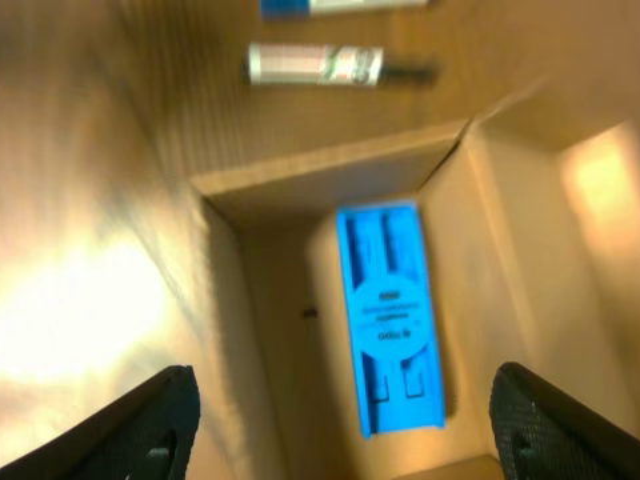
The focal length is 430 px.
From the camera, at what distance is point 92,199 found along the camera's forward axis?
1.012 ft

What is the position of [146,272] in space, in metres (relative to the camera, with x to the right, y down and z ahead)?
(-0.118, 0.022, 0.301)

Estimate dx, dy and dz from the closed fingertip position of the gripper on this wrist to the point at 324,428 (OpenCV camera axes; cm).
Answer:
(-0.1, 8.9, 18.8)

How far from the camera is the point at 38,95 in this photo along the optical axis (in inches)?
12.63

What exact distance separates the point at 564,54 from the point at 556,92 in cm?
3.5

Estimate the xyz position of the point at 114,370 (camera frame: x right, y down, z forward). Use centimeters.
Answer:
(-13.5, 8.5, 29.0)

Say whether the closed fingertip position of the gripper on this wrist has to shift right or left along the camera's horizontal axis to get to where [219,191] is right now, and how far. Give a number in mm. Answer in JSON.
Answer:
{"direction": "left", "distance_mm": 52}

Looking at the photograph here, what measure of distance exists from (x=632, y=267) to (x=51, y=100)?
16.55 inches

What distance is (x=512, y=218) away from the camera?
0.22 metres

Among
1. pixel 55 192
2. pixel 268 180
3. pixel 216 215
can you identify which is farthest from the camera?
pixel 55 192

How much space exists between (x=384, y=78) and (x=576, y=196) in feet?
0.53

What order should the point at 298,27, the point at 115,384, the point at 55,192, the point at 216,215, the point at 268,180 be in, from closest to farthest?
the point at 268,180 → the point at 216,215 → the point at 115,384 → the point at 55,192 → the point at 298,27

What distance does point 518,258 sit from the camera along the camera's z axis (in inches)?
8.33

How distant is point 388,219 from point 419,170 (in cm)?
5.1

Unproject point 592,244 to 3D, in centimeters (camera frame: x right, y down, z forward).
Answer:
(18.9, 0.3, 28.9)

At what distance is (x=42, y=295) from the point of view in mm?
298

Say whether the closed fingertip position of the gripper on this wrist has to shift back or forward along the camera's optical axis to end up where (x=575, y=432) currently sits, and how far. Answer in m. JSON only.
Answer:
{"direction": "back", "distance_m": 0.031}

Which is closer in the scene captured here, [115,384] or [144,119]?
[115,384]

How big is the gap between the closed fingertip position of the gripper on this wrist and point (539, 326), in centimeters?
15.4

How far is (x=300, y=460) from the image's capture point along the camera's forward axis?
27.9cm

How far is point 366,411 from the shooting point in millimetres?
268

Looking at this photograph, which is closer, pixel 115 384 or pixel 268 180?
pixel 268 180

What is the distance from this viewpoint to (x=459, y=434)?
28.3 centimetres

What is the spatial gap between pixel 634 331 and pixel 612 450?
10.79 inches

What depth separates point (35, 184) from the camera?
310mm

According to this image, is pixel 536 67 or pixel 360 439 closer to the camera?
pixel 360 439

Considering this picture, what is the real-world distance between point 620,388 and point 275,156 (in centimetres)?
27.5
